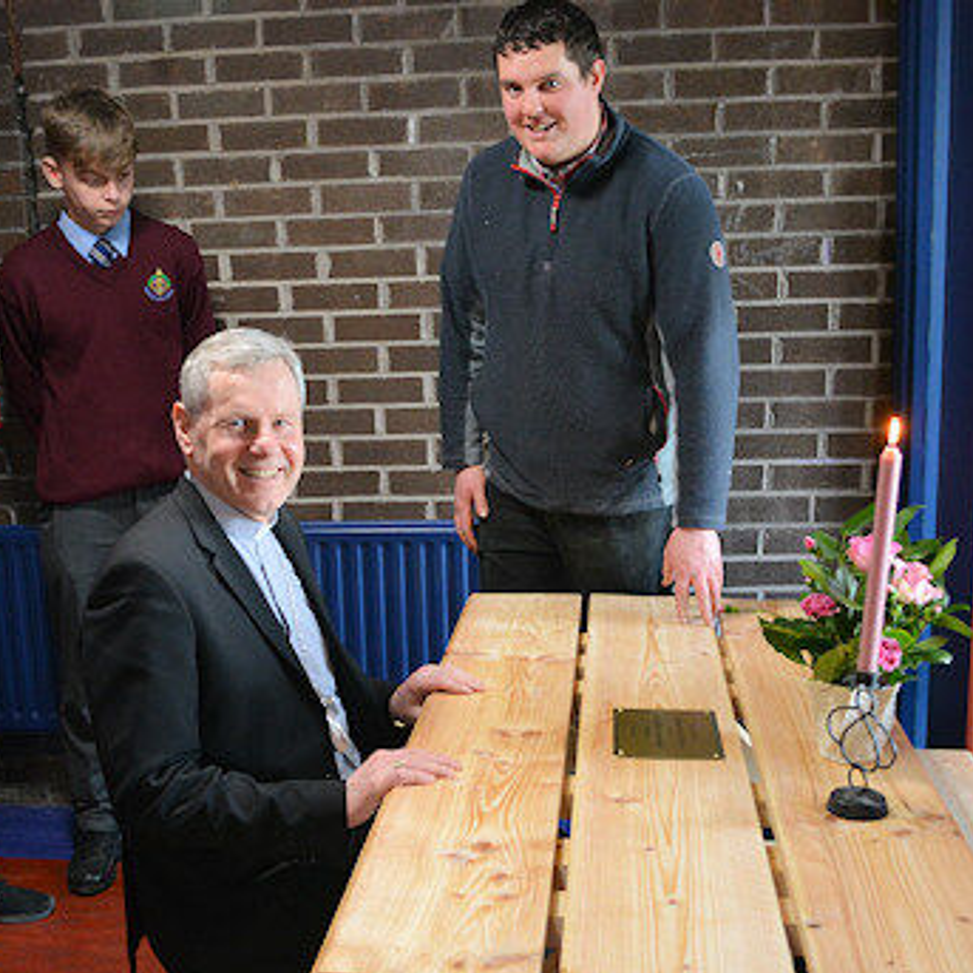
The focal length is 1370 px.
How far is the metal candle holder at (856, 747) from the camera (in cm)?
165.3
